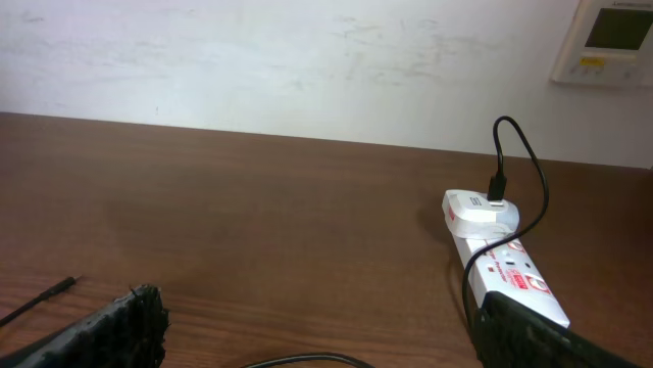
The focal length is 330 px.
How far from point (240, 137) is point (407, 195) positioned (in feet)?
1.067

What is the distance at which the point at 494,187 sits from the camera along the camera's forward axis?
35.2 centimetres

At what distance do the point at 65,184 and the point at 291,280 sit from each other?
35.0 cm

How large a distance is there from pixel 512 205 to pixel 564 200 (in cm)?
20.5

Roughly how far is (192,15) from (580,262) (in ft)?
2.112

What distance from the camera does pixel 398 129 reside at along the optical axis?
609 mm

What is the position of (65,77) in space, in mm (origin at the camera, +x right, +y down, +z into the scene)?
(-474, -195, 603)

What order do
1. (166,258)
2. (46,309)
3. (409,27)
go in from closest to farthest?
1. (46,309)
2. (166,258)
3. (409,27)

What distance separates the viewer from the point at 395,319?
0.291 metres

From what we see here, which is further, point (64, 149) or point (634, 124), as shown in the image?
point (634, 124)

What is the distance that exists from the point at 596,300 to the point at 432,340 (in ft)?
0.613

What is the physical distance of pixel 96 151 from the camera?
530 mm

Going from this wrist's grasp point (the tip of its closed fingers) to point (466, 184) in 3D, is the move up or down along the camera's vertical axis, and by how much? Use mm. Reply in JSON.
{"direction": "up", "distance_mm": 33}

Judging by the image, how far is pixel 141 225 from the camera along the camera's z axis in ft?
1.247

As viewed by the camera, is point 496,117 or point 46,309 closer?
point 46,309

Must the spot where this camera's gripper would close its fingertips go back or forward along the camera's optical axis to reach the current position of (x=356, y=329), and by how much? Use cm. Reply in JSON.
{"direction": "forward", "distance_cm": 18.5}

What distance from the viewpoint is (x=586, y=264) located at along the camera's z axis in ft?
1.211

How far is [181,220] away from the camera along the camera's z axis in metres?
0.392

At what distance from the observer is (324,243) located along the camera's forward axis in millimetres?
372

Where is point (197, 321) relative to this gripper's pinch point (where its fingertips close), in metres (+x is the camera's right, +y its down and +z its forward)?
(-0.105, 0.081, 0.181)

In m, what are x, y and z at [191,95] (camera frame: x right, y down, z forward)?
(-0.242, -0.160, 0.605)

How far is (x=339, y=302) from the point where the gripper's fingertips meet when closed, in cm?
22.2

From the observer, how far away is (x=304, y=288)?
1.030ft

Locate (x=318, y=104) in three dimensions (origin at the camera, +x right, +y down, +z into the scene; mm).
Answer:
(-8, -141, 597)

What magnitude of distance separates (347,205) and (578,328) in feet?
0.869

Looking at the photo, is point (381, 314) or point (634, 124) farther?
point (634, 124)

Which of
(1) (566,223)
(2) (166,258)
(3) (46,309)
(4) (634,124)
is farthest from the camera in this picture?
(4) (634,124)
